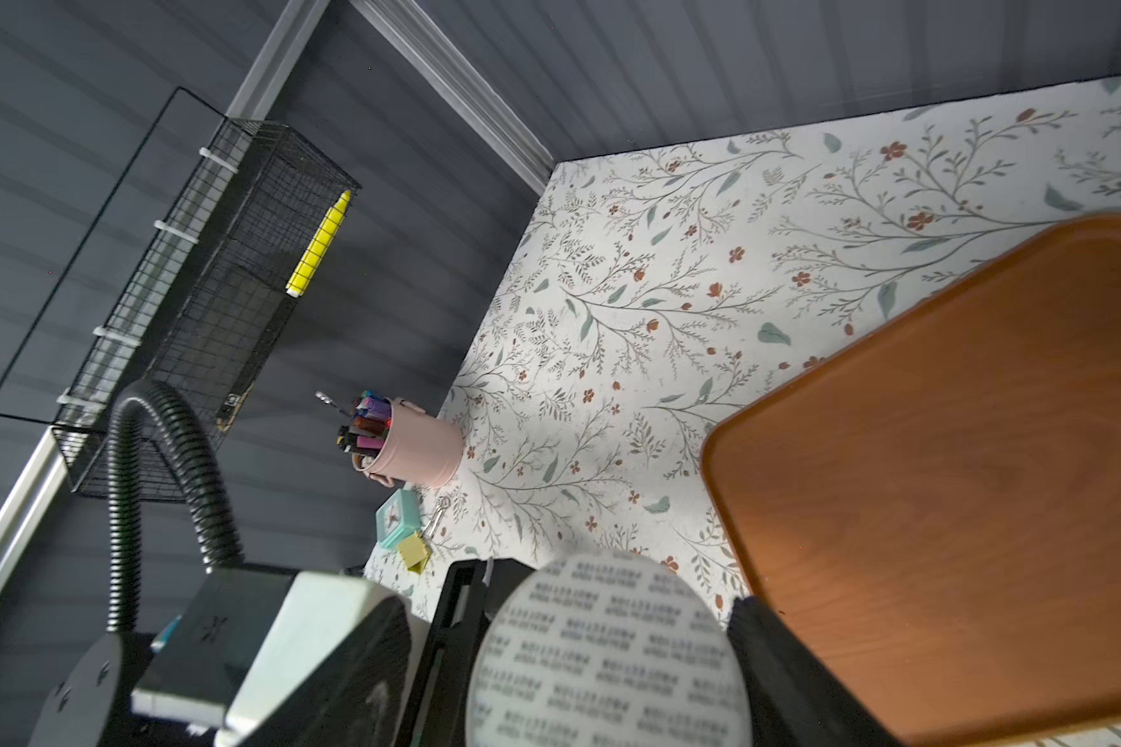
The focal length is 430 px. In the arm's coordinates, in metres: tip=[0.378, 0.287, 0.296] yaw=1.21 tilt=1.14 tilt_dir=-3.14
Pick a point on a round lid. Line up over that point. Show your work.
Round lid: at (610, 652)
Spot straight below the gripper: (833, 649)
Error right in the picture ≈ 0.015 m (measured in the arm's xy plane; from this camera angle, the point appears left of the landing spot)
Error up in the picture ≈ -0.005 m
Picture right, in the arm's axes = (cos(yaw), sin(yaw)) = (cos(1.21), sin(1.21)) = (0.353, 0.936)
Picture up, in the arm's axes = (-sin(yaw), cos(yaw)) = (-0.936, 0.353)
Move = error right × picture right + error up × picture up = 0.015 × (0.353, 0.936) + (-0.005) × (-0.936, 0.353) = (0.010, 0.012) m
New position = tip + move = (0.378, 0.287) + (0.010, 0.012) = (0.388, 0.299) m
Length of the move = √(0.010² + 0.012²) = 0.016 m
Lined up already (within 0.02 m)? 0.016 < 0.02, so yes
